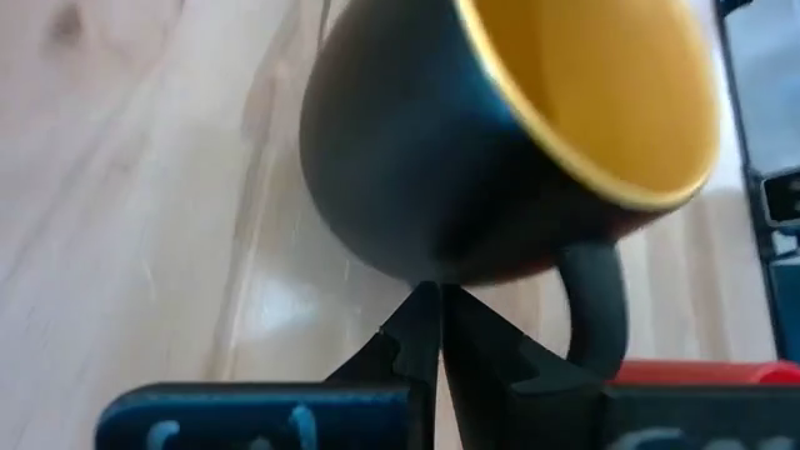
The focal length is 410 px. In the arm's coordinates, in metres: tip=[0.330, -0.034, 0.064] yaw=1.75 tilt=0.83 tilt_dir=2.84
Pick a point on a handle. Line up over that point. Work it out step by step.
Handle: at (599, 306)
Going straight down, the gripper lands at: (361, 326)
Offset right in the picture ~ 0.017 m
Offset up in the picture ~ -0.006 m (measured in the arm's xy plane; from this camera angle, the point appears above the landing spot)
Picture right, in the arm's axes = (cos(yaw), sin(yaw)) = (cos(1.75), sin(1.75)) = (-0.178, 0.984)
Picture up, in the arm's axes = (-sin(yaw), cos(yaw)) = (-0.984, -0.178)
Move = offset right * picture right + offset up * picture up = 0.017 * (-0.178, 0.984) + (-0.006) * (-0.984, -0.178) = (0.003, 0.018) m
New position = tip + move = (0.330, -0.034) + (0.003, 0.018) = (0.333, -0.016) m
Distance to move = sqrt(0.003**2 + 0.018**2) = 0.018 m
Lined up before moving (within 0.02 m)? 0.018 < 0.02, so yes
